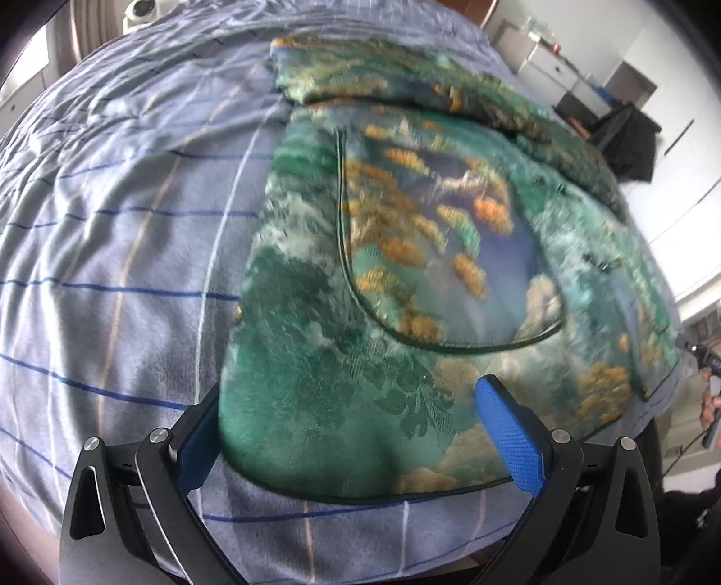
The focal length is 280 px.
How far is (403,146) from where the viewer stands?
6.81 inches

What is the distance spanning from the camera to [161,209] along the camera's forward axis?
0.13 m

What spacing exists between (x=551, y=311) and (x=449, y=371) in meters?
0.09

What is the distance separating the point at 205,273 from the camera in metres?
0.12

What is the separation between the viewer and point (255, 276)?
10.1cm

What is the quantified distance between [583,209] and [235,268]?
1.073ft

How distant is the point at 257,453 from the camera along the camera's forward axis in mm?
74

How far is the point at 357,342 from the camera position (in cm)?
9.8

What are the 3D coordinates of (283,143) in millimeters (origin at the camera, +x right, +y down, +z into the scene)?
(-48, -98, 152)

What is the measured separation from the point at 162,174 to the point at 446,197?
0.19 metres

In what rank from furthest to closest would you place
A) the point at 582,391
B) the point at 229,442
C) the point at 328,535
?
the point at 582,391 > the point at 328,535 > the point at 229,442

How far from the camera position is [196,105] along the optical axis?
18.1 cm

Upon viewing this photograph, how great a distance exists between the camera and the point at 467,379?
0.11 metres

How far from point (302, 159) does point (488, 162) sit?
15.4 centimetres

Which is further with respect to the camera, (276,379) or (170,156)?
(170,156)

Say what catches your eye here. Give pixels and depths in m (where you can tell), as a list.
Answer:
- large green jacket [405,279]: 0.118 m
- striped blue bedcover [112,251]

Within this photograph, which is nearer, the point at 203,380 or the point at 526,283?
the point at 203,380

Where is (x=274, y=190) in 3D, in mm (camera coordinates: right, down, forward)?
(-42, -53, 127)
